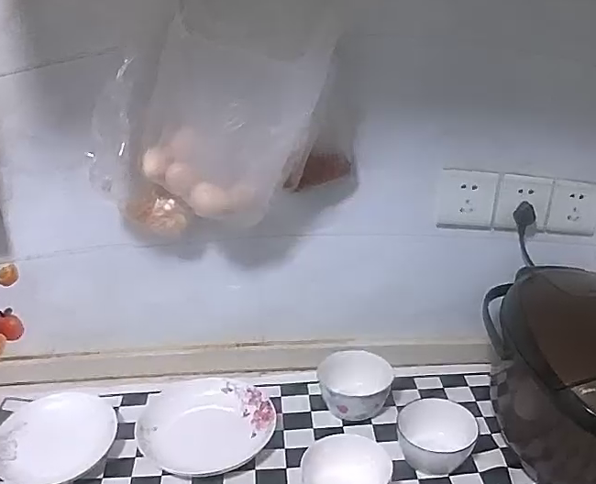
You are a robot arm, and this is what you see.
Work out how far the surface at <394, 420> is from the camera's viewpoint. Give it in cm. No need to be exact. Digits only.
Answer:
82
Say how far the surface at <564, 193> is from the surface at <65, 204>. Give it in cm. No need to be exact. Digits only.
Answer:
77
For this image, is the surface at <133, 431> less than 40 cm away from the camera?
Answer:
Nope
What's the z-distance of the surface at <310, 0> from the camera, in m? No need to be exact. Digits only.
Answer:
0.68
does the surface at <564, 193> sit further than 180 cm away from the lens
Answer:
Nope
